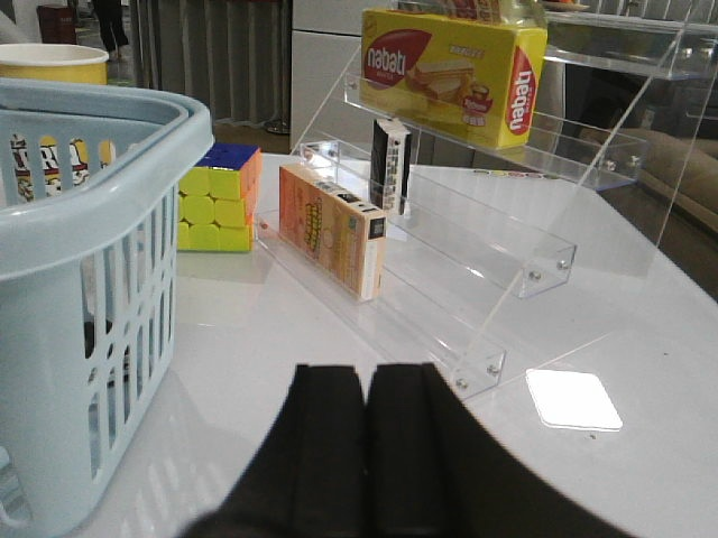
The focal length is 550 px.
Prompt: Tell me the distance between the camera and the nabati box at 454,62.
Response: 458 mm

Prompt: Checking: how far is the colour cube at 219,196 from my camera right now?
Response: 536 mm

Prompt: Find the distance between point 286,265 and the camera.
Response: 549 mm

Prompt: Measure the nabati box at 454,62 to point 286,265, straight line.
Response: 244 mm

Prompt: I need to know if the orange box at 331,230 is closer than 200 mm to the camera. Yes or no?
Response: no

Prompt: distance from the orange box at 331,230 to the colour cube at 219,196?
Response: 120 mm

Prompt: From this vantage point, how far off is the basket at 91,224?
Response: 190 mm

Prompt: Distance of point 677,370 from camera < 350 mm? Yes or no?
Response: no

